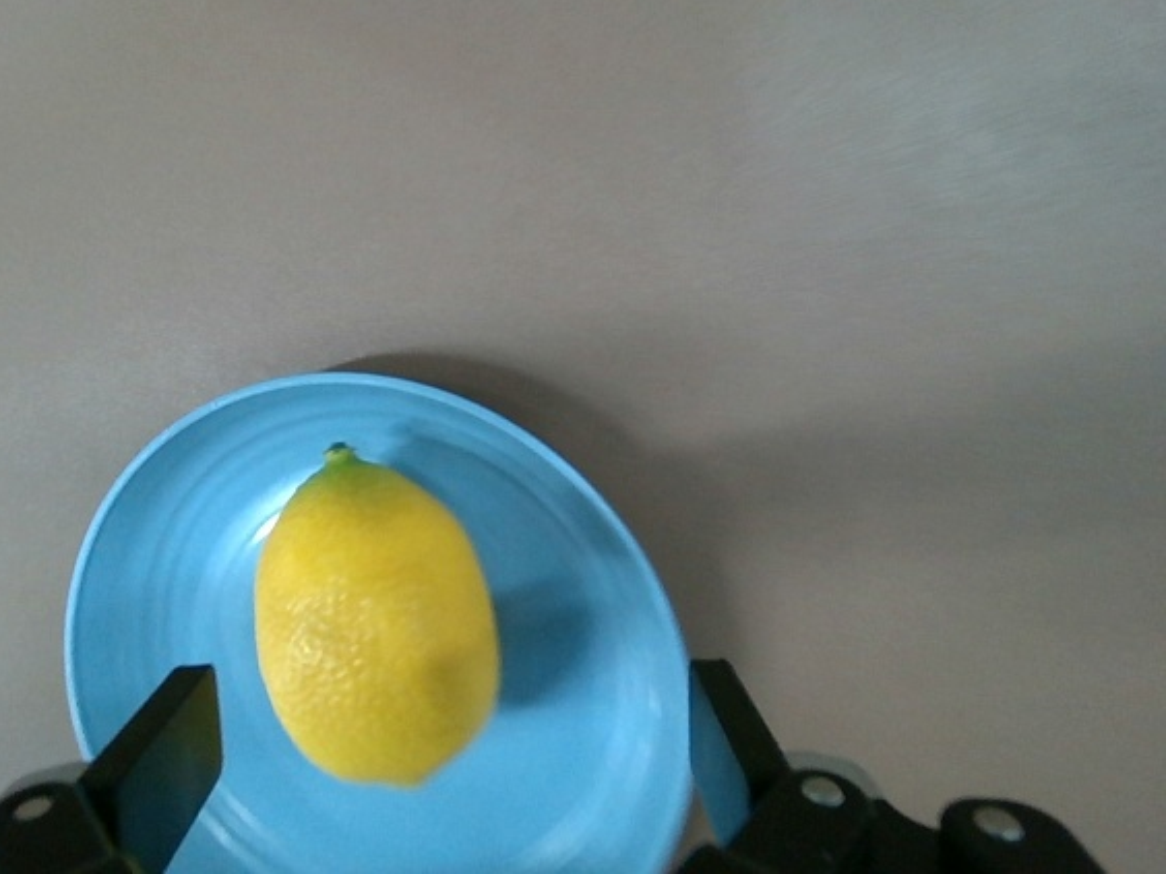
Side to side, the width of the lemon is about 6 centimetres.
